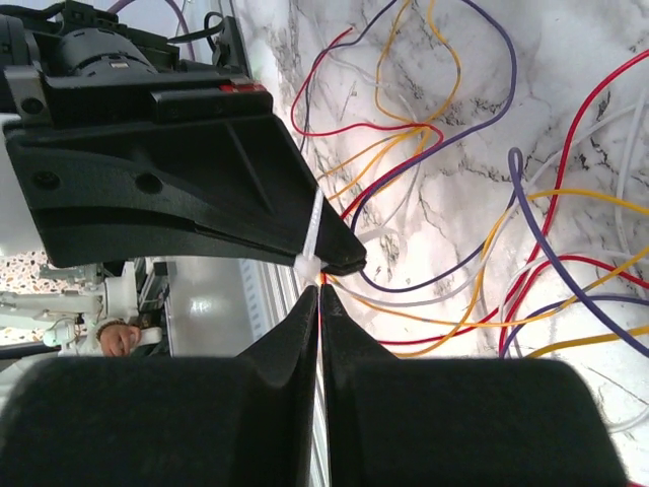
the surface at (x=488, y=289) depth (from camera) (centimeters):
19.1
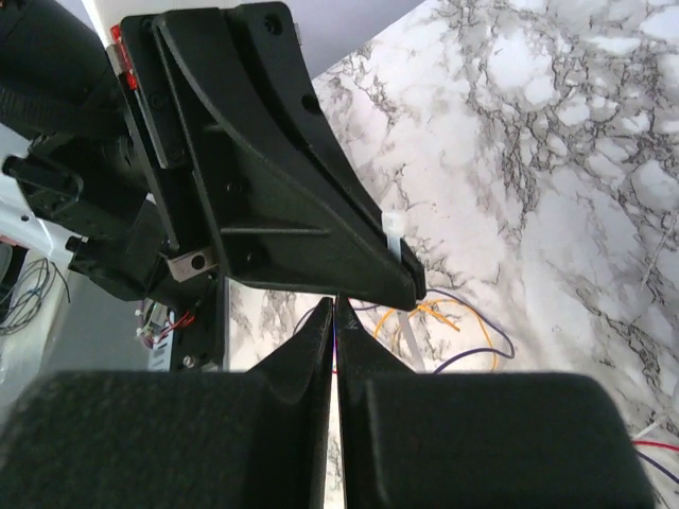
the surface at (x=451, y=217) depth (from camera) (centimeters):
34.0
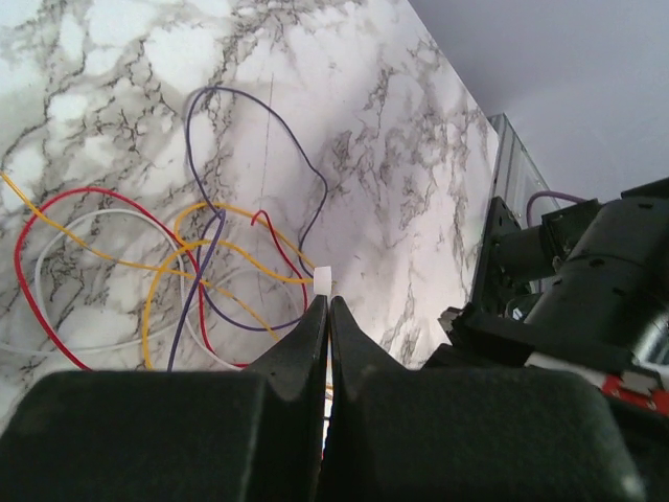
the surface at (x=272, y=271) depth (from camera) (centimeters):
27.1
